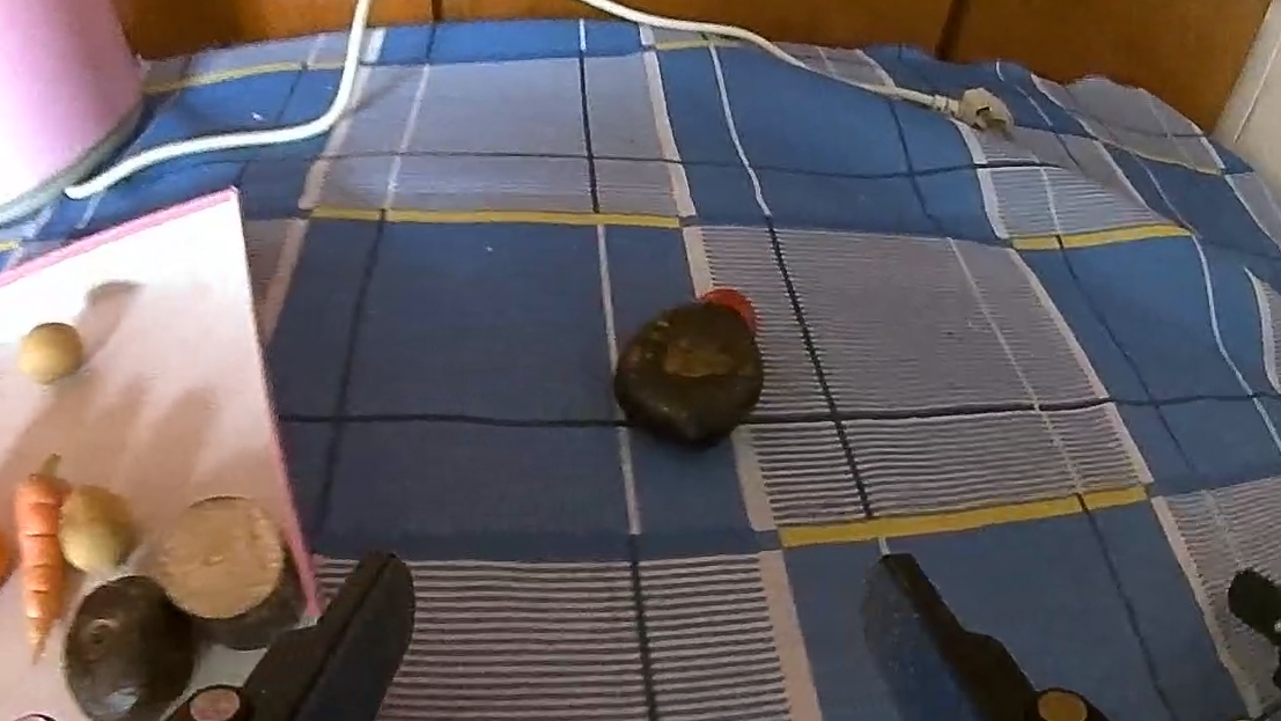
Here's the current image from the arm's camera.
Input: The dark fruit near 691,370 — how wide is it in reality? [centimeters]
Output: approximately 4.8cm
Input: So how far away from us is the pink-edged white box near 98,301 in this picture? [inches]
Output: approximately 9.3in
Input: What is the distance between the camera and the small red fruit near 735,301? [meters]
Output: approximately 0.250m
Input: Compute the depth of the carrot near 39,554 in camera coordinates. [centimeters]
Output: approximately 15.1cm
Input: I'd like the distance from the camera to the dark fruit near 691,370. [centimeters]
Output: approximately 22.0cm
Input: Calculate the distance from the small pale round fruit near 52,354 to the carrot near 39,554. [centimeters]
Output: approximately 8.6cm
